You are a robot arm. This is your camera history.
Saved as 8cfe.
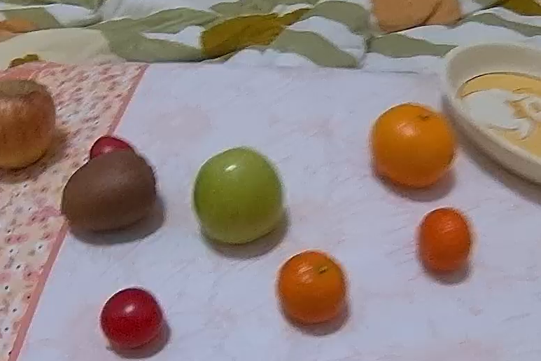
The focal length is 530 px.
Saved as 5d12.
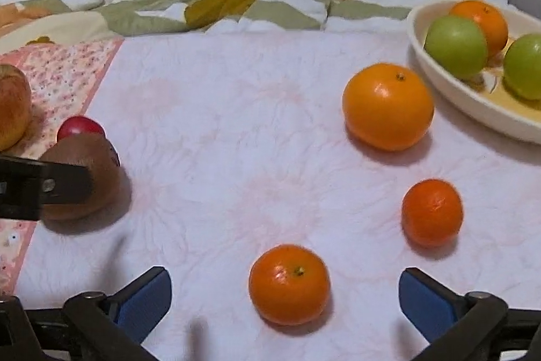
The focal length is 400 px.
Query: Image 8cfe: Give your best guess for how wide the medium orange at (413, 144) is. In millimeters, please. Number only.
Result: 57
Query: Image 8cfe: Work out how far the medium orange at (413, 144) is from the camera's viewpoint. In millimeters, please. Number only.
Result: 321
